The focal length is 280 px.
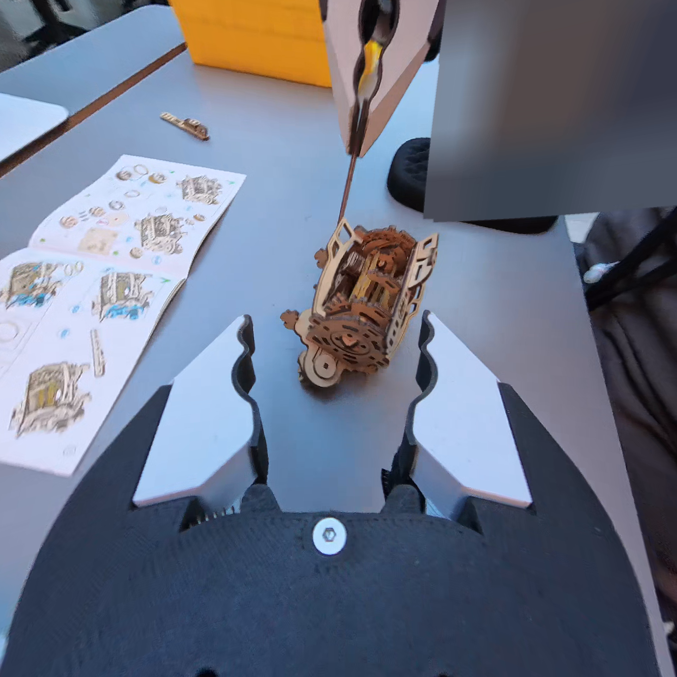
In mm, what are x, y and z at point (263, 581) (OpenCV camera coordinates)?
(-12, 38, 45)

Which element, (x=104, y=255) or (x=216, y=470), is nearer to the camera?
(x=216, y=470)

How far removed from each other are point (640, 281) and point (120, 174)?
490mm

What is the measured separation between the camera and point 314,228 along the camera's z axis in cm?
28.0

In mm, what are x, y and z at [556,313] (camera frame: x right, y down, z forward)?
(188, -22, 245)

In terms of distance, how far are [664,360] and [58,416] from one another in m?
0.415

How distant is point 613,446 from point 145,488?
0.866ft

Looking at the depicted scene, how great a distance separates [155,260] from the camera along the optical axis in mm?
243

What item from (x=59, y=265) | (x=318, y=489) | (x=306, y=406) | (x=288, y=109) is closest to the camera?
(x=318, y=489)

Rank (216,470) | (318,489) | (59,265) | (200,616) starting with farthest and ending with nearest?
1. (59,265)
2. (318,489)
3. (216,470)
4. (200,616)

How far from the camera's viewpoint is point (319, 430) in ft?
0.610

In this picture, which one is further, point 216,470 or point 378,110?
point 378,110

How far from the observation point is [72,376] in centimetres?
19.2

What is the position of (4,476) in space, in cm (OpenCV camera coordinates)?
(-19.1, 7.9, 16.2)

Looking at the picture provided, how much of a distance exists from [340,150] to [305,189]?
0.298 ft

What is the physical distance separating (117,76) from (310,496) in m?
0.612

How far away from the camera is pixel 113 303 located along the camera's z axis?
21.8 centimetres

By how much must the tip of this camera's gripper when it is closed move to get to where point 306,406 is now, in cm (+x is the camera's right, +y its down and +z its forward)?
(-2.1, 6.0, 4.0)

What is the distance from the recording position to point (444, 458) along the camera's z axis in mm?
67

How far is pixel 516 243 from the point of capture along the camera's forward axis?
28.7cm

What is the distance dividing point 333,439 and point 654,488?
0.239m

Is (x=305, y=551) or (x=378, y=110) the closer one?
(x=305, y=551)

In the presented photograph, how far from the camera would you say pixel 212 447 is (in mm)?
70

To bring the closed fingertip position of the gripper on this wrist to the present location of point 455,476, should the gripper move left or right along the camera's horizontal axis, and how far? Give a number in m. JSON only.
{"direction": "right", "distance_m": 0.027}

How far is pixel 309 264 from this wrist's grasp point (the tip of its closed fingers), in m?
0.119

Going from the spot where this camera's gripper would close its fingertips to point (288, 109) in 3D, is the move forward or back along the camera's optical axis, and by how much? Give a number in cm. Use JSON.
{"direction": "forward", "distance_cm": 24.2}

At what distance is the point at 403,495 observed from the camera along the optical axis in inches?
2.32
